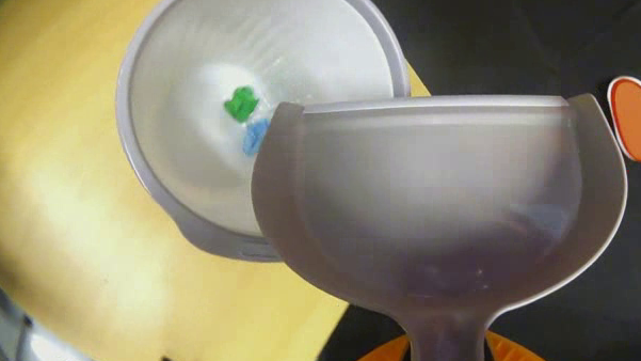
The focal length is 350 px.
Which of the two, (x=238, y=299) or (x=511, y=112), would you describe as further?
(x=238, y=299)

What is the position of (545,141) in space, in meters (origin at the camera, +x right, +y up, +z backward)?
(0.111, 0.023, -0.142)

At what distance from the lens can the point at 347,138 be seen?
0.18 m

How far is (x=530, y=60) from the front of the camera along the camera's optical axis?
35.9 centimetres

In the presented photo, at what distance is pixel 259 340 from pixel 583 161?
0.48 m

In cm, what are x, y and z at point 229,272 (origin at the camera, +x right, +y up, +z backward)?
(-12.9, -13.4, -43.7)

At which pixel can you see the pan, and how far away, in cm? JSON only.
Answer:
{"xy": [442, 200], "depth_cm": 15.6}

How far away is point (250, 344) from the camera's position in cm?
44.8

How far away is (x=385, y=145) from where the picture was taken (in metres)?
0.17

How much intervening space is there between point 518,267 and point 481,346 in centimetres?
5.7

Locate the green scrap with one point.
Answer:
(241, 105)

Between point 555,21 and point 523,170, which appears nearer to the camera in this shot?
point 523,170

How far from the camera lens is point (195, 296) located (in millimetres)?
413

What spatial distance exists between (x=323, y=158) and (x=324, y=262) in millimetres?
60

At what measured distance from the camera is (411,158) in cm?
16.4

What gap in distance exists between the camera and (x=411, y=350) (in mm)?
111

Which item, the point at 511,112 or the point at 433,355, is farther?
the point at 511,112

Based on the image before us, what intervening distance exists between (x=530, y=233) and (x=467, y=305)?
0.06m

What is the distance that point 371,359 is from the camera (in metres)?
0.11
